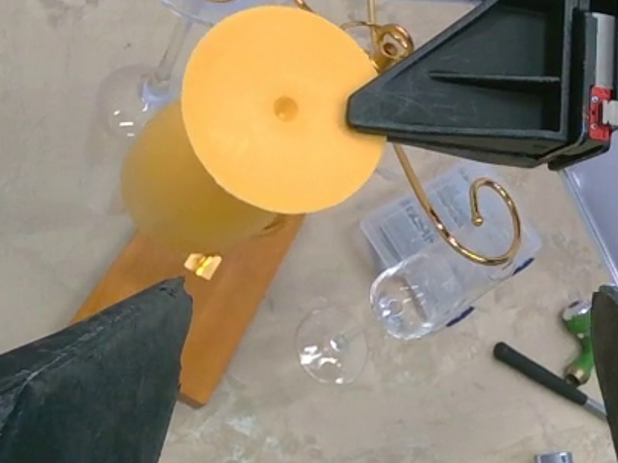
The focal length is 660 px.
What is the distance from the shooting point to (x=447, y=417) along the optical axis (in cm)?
65.2

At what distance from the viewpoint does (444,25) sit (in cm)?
91.0

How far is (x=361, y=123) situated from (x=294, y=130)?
24 mm

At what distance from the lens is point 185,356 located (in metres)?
0.557

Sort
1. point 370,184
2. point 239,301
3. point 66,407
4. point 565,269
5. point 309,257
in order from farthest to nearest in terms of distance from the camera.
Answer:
point 565,269 → point 370,184 → point 309,257 → point 239,301 → point 66,407

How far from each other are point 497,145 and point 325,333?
41.9 cm

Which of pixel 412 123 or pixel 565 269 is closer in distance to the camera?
pixel 412 123

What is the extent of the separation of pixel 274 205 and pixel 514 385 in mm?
557

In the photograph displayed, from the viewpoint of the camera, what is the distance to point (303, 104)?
0.783 ft

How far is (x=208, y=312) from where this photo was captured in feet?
1.906

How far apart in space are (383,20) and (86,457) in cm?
82.1

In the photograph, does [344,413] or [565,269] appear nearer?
[344,413]

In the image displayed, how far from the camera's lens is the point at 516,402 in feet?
2.277

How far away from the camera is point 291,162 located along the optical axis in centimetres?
23.5

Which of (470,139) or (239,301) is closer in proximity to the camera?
(470,139)

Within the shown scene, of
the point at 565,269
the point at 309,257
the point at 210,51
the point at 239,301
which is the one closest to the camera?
the point at 210,51

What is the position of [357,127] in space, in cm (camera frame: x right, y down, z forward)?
(1.8, -3.8, 23.9)

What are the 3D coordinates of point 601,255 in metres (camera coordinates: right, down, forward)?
(0.401, 0.035, 0.853)

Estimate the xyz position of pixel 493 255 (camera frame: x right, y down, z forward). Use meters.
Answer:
(0.208, 0.028, 0.722)

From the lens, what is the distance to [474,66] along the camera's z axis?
0.788ft

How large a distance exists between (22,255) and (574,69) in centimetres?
46.8

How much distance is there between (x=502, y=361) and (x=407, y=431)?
0.147 meters

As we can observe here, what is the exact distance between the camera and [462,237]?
72.5cm
